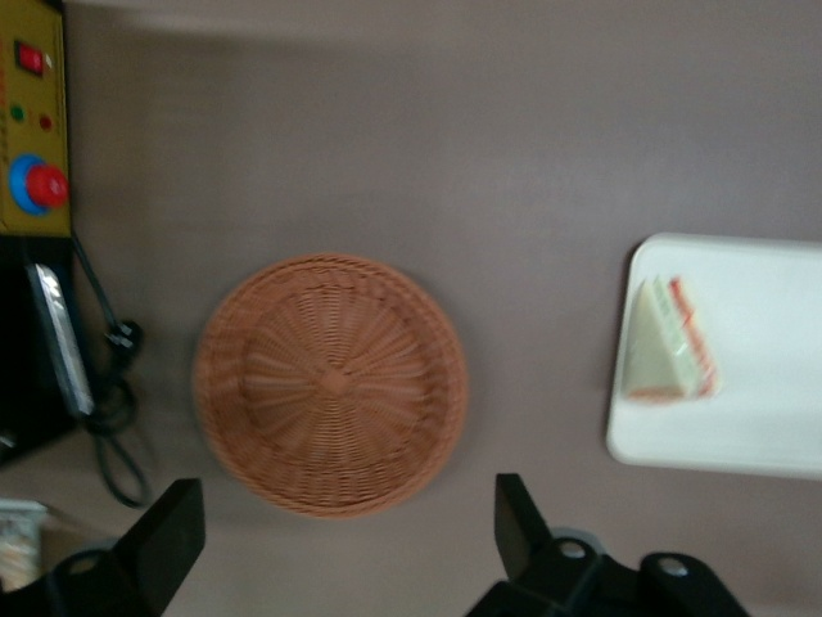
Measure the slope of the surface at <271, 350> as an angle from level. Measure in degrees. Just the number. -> 5
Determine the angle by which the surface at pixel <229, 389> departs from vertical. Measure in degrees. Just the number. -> 34
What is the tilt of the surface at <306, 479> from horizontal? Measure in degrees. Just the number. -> 39
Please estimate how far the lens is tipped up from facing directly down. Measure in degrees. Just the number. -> 7
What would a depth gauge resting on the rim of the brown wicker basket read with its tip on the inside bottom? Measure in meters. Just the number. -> 0.04
